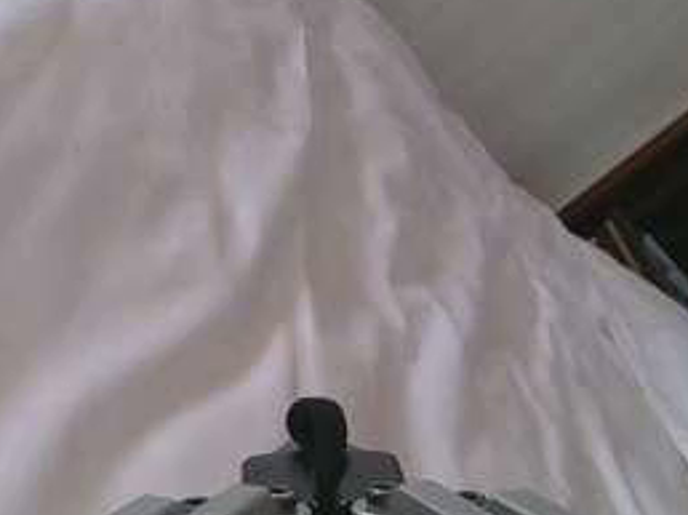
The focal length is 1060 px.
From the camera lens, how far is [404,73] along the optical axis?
1.244 meters

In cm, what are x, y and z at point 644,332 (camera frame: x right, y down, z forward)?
(37.2, 9.2, 135.2)

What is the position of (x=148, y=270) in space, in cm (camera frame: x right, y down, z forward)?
(-8.2, 0.5, 43.7)

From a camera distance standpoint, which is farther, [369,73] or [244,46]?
[369,73]

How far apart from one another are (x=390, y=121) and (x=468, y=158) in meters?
0.336

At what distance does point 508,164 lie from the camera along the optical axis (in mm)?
3639

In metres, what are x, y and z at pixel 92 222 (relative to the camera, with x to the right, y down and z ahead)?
(-0.104, -0.014, 0.428)

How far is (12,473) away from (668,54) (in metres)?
3.453

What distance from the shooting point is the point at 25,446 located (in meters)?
0.322

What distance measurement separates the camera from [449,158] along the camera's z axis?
1.184 m

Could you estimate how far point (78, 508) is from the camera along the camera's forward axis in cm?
31.9

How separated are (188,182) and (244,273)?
5.7cm

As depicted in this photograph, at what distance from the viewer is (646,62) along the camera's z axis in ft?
11.462

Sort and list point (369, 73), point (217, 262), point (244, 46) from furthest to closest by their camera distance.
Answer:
point (369, 73)
point (244, 46)
point (217, 262)

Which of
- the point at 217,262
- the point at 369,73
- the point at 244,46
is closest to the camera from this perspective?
the point at 217,262

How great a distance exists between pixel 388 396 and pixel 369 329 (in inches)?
2.08

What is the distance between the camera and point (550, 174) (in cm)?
367.4

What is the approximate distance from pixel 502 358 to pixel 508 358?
19 millimetres

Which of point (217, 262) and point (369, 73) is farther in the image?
point (369, 73)

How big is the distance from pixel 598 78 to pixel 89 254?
3291 millimetres

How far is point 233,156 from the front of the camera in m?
0.582

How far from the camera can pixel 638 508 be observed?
81.1 cm
